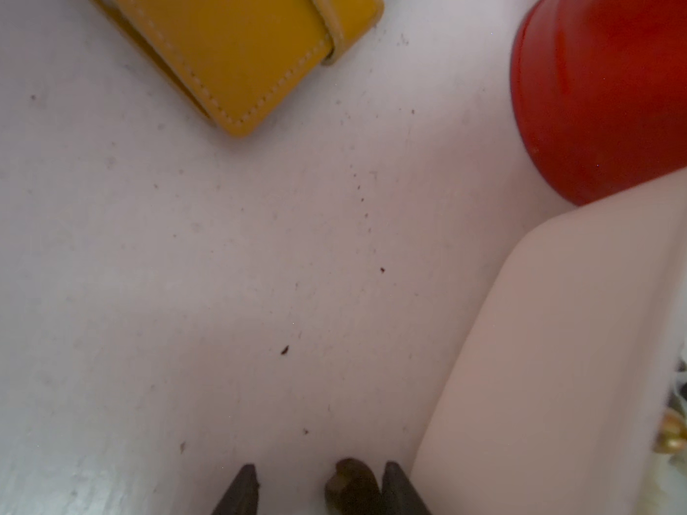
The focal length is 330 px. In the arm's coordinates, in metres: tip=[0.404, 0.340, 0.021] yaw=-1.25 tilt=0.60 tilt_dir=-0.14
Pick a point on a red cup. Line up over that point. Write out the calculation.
Red cup: pixel (638, 78)
Where the gripper would land: (320, 473)
Gap right in the picture ≈ 0.087 m
Gap up in the picture ≈ 0.111 m
Picture right, in the arm's axes = (cos(yaw), sin(yaw)) = (cos(-1.25), sin(-1.25)) = (0.315, -0.949)
Picture up, in the arm's axes = (-sin(yaw), cos(yaw)) = (0.949, 0.315)
Move = gap right · picture right + gap up · picture up = 0.087 · (0.315, -0.949) + 0.111 · (0.949, 0.315) = (0.133, -0.048) m
New position = tip + move = (0.404, 0.340) + (0.133, -0.048) = (0.537, 0.292) m
Distance to move = √(0.133² + (-0.048)²) = 0.141 m
Lined up already (within 0.02 m)? 0.141 ≥ 0.02, so no
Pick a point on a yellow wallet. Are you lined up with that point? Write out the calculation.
Yellow wallet: pixel (236, 52)
Where the gripper would land: (320, 473)
Gap right in the picture ≈ -0.028 m
Gap up in the picture ≈ 0.110 m
Picture right, in the arm's axes = (cos(yaw), sin(yaw)) = (cos(-1.25), sin(-1.25)) = (0.315, -0.949)
Picture up, in the arm's axes = (-sin(yaw), cos(yaw)) = (0.949, 0.315)
Move = gap right · picture right + gap up · picture up = -0.028 · (0.315, -0.949) + 0.110 · (0.949, 0.315) = (0.096, 0.061) m
New position = tip + move = (0.404, 0.340) + (0.096, 0.061) = (0.500, 0.401) m
Distance to move = √(0.096² + 0.061²) = 0.114 m
Lined up (within 0.02 m)? 0.114 ≥ 0.02, so no
